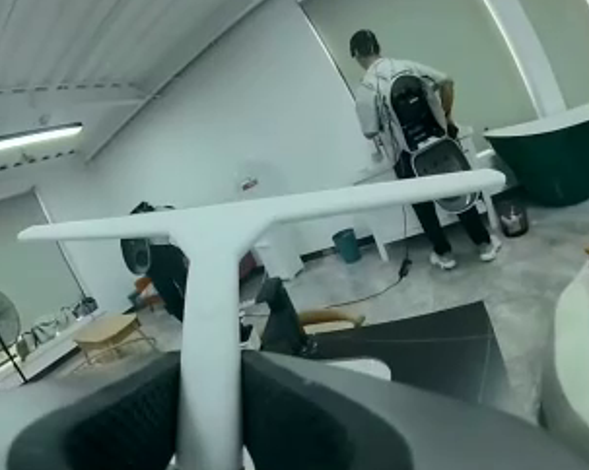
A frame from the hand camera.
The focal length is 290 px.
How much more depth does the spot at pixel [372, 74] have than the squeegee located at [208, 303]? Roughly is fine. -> By about 1.6 m.
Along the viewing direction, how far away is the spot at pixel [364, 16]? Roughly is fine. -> It's 2.4 m away.
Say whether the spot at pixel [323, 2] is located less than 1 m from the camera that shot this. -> no
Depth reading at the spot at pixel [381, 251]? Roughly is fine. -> Estimated at 2.6 m.
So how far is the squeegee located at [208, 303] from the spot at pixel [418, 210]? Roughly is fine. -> approx 2.1 m
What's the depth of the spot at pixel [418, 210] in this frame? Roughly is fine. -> The depth is 2.0 m.
